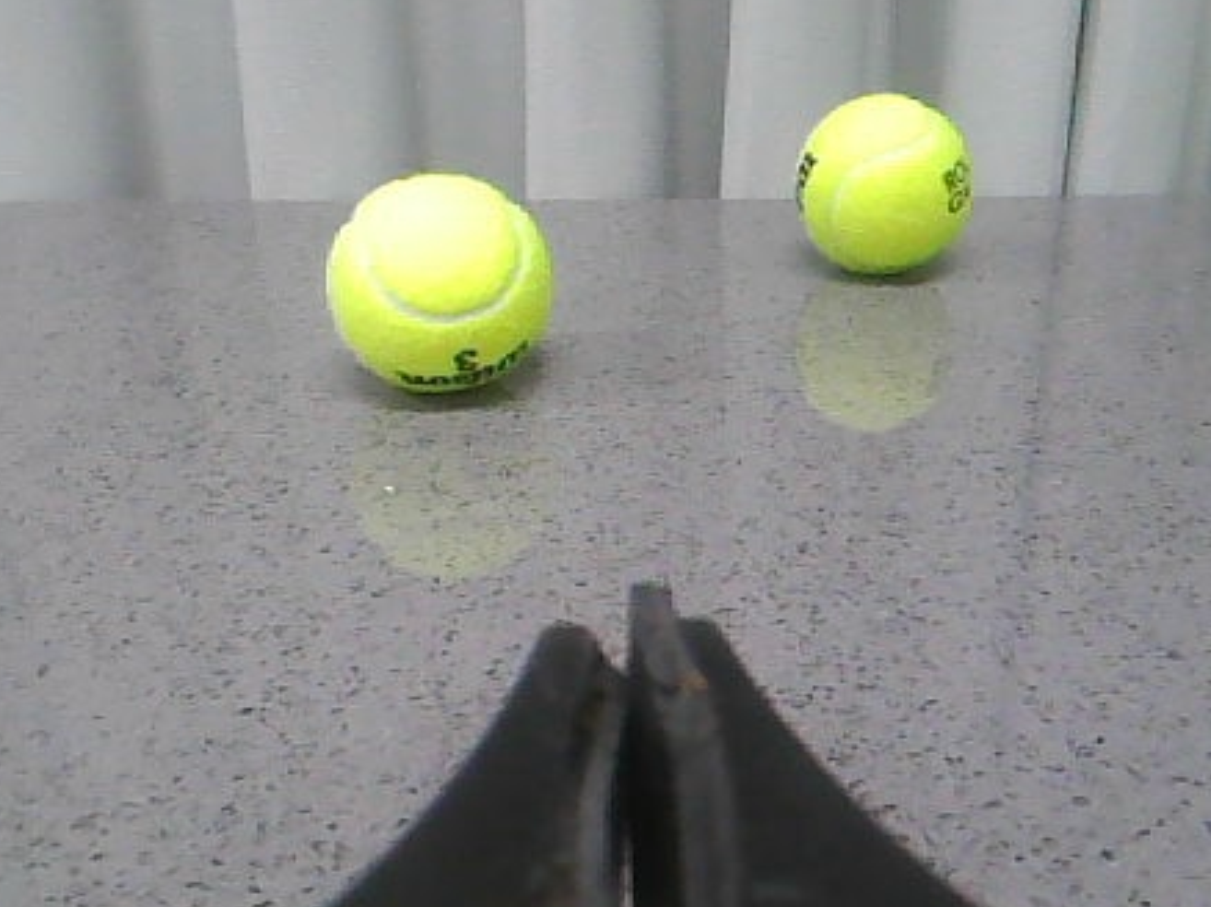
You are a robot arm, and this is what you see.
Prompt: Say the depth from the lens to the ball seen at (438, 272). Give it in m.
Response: Approximately 0.400 meters.

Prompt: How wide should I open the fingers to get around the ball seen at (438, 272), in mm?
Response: Somewhere near 69 millimeters.

